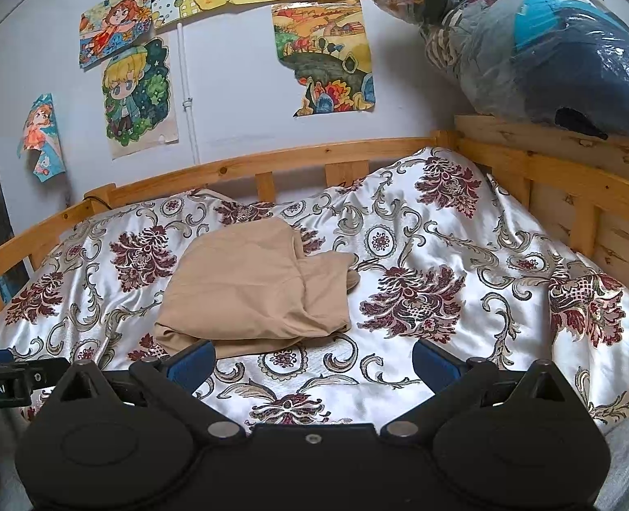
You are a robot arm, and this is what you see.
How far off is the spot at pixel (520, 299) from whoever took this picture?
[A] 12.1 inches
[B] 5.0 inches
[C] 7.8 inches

A

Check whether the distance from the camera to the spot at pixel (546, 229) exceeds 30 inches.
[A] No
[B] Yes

A

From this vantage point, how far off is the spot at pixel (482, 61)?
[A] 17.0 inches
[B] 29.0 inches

A

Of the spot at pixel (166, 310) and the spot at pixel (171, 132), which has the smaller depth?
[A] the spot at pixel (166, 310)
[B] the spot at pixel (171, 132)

A

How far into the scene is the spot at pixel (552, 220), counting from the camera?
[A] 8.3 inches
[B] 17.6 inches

B

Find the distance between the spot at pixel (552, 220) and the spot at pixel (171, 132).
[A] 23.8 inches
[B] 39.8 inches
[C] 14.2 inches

B

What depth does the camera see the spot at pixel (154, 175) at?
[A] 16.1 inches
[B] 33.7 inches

B

